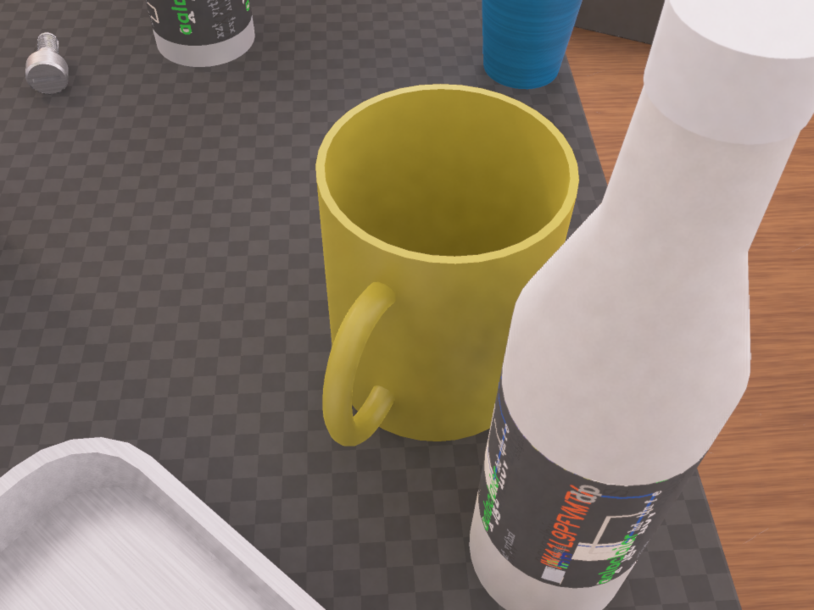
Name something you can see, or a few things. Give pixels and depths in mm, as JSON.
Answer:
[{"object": "mug", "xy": [437, 203], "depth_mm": 356}, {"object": "bolt", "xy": [47, 67], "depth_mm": 466}]

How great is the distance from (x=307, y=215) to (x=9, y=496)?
19.6 centimetres

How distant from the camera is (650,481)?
206 millimetres

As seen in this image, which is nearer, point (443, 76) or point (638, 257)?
point (638, 257)

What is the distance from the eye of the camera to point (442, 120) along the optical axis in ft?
1.050

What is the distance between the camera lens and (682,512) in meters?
0.326

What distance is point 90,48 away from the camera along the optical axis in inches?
20.09

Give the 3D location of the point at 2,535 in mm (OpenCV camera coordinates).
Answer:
(-150, 86, 303)

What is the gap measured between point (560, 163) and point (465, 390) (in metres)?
0.093

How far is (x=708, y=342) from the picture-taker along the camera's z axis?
6.93 inches

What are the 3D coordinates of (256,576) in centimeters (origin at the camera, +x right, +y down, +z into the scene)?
(-5.1, 9.2, 27.7)

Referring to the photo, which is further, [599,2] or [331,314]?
[599,2]

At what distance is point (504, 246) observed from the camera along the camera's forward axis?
1.177 ft

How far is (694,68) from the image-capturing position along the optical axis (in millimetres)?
133

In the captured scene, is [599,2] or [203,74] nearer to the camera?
[203,74]

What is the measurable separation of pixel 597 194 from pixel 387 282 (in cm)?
20.7

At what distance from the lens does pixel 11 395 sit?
13.92 inches
